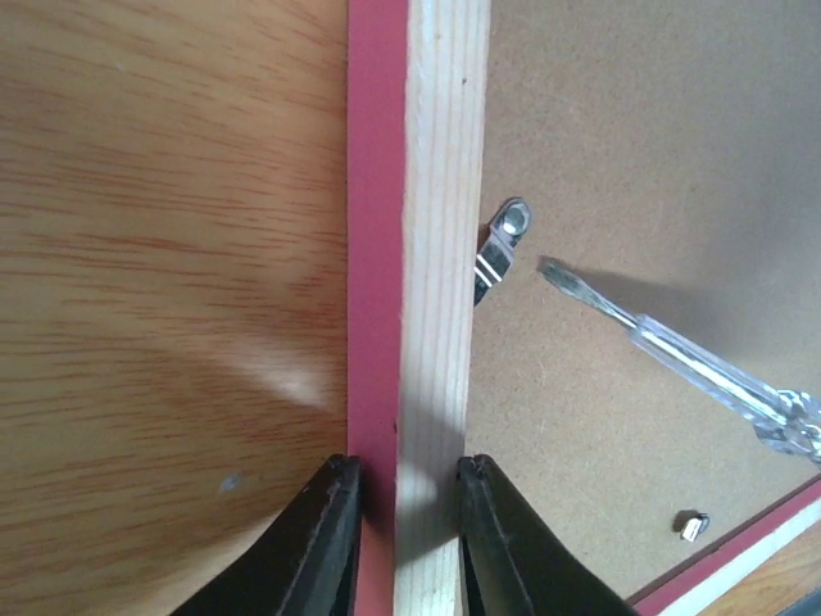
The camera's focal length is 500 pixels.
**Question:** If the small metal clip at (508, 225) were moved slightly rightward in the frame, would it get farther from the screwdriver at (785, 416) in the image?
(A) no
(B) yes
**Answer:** A

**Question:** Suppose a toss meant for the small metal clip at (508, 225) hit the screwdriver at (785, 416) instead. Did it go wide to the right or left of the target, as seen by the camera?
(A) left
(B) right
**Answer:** B

